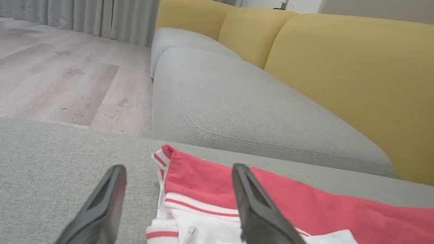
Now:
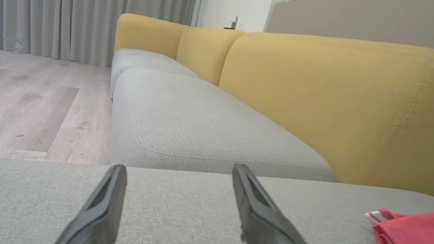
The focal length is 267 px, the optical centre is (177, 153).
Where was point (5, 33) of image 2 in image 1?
[50, 8]
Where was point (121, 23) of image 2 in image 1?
[164, 1]
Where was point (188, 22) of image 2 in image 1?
[232, 1]
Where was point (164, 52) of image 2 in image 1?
[206, 32]
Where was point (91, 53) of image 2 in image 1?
[131, 32]
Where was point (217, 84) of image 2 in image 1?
[263, 67]
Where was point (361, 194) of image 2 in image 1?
out of view
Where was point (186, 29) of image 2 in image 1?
[231, 9]
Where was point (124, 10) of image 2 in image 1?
out of view
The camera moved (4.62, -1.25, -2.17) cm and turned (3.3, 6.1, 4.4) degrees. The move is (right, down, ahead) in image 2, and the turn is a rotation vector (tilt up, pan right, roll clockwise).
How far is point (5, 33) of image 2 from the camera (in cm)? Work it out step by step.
Same point in image 1: (50, 8)
Lens distortion: small
Without the rotation = (50, 8) rotated by (-3.3, -6.1, -4.4) degrees = (7, 31)
Parallax in x = 7 − 5 = 2 px, too small to triangulate
Depth ≈ 300.3 cm
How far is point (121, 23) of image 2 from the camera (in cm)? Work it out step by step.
Same point in image 1: (164, 1)
Lens distortion: small
Without the rotation = (164, 1) rotated by (-3.3, -6.1, -4.4) degrees = (125, 21)
Parallax in x = 125 − 121 = 4 px, too small to triangulate
Depth ≈ 256.1 cm
